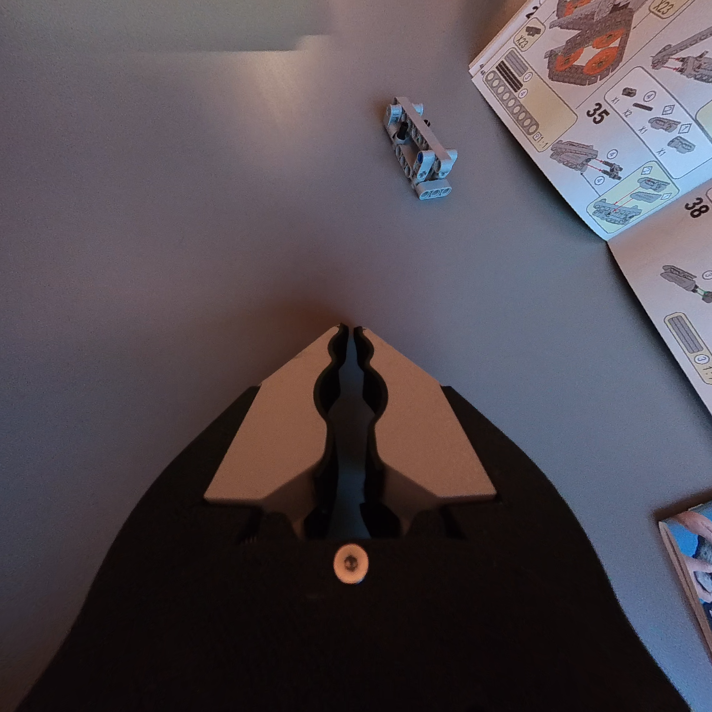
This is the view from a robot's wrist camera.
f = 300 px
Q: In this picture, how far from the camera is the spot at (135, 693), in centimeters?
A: About 3.8 cm.
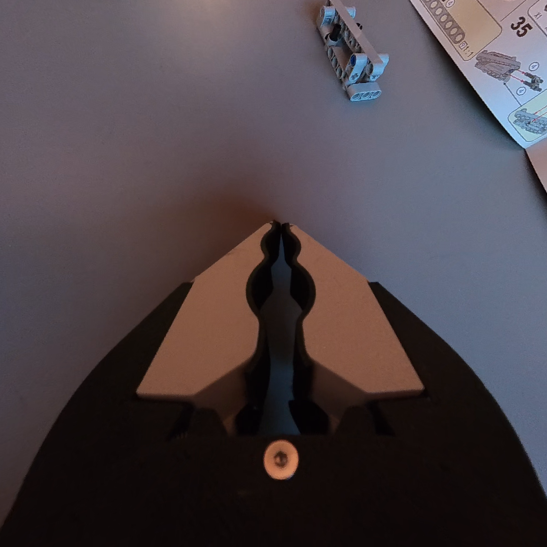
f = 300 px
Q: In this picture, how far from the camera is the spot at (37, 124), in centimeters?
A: About 14.1 cm.
